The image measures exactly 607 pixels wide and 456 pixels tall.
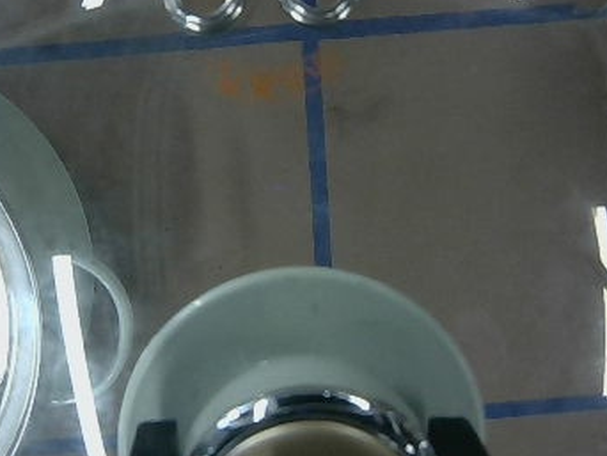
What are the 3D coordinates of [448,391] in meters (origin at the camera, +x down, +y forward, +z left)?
(0.029, 0.154, -0.026)

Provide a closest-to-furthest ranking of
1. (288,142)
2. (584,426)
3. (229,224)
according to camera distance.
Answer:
(229,224) → (288,142) → (584,426)

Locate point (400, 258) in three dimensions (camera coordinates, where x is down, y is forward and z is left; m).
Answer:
(0.017, 0.494, -0.057)

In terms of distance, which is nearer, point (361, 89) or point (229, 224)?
point (229, 224)

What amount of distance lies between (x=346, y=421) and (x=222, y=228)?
277 millimetres

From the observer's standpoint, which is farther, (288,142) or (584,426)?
(584,426)

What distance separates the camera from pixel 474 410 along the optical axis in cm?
15.6

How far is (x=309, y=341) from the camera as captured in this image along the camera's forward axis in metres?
0.15

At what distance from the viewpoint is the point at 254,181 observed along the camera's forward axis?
16.76 inches

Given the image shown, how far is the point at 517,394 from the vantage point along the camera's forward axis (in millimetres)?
490

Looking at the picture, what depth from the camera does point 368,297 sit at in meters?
0.15

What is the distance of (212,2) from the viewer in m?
0.25

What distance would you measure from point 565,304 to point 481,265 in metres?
0.05

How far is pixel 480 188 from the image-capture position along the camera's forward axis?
46.4 centimetres

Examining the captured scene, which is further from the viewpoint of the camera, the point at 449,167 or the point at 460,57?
the point at 449,167

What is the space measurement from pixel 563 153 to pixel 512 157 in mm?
27

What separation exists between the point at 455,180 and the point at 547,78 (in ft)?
0.25

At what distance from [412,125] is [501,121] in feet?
0.15

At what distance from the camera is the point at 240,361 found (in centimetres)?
14.9

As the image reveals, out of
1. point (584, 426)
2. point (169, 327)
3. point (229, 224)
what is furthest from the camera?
point (584, 426)

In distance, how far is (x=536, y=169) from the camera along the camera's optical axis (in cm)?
44.9

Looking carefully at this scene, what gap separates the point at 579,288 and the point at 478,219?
0.06m

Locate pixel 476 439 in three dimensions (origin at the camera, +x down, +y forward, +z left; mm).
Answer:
(37, 150, -30)
